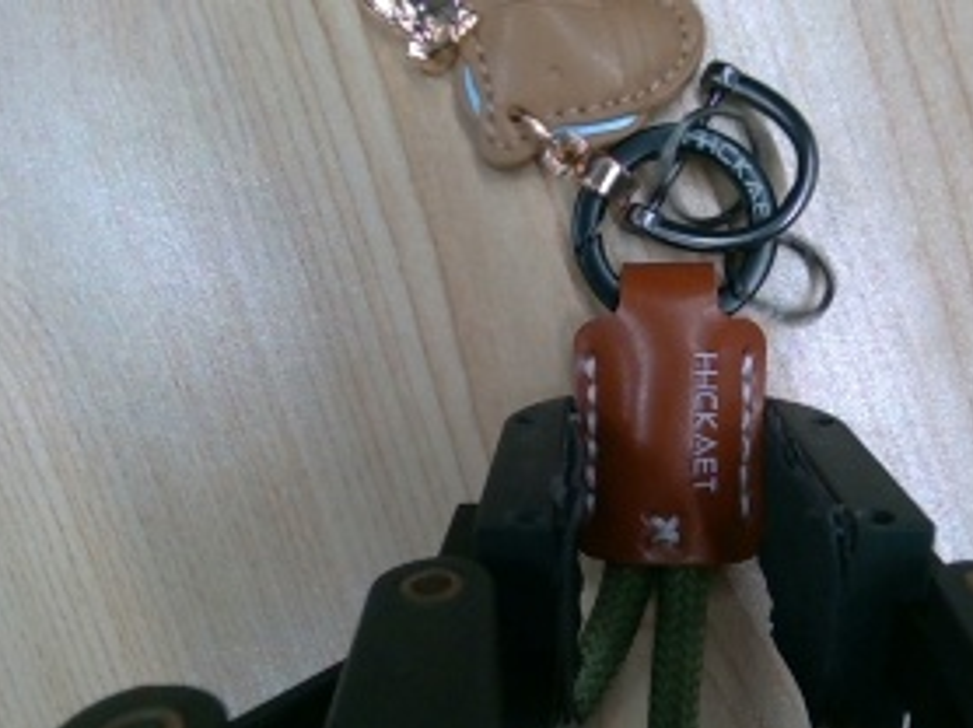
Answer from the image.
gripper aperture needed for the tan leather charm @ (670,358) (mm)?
~21 mm.

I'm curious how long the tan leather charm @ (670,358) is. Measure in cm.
~3.4 cm.

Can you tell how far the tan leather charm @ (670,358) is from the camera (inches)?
~3.4 in.

